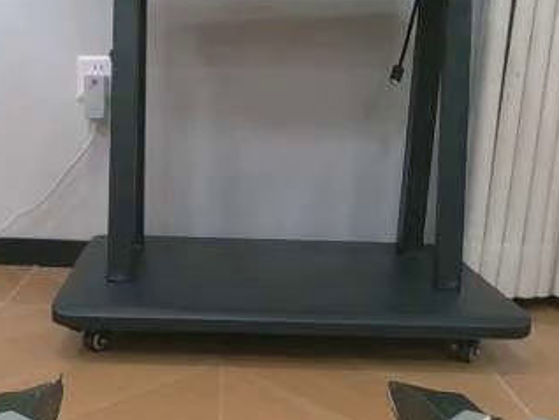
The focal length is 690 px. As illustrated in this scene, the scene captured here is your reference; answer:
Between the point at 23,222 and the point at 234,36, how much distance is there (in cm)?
57.5

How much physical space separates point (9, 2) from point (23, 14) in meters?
0.04

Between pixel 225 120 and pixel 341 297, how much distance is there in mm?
475

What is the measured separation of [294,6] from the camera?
1338 mm

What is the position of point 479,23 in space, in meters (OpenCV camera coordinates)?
(0.351, -0.331, 1.292)

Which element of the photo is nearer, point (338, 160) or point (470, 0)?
point (470, 0)

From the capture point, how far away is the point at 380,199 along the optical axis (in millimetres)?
1429

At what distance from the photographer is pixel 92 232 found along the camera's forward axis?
1404 mm

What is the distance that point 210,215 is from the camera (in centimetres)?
140.8

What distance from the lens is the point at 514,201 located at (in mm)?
1280

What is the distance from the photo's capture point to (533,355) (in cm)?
112.6

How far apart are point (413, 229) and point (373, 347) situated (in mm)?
296

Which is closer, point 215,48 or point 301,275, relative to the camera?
point 301,275

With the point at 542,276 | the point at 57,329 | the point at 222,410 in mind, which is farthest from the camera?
the point at 542,276

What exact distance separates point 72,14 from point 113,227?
0.50m

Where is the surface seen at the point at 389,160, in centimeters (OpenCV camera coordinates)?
(21.5, -9.7, 141.4)

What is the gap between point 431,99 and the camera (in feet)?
4.18

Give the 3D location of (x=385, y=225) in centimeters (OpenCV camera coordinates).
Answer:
(21.3, 3.4, 144.0)

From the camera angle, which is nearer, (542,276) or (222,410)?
(222,410)

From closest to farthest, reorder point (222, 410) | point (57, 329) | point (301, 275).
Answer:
1. point (222, 410)
2. point (57, 329)
3. point (301, 275)

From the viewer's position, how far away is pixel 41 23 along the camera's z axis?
131.2cm

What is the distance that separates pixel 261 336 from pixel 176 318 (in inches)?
7.97

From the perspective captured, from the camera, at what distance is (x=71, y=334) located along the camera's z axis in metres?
1.07
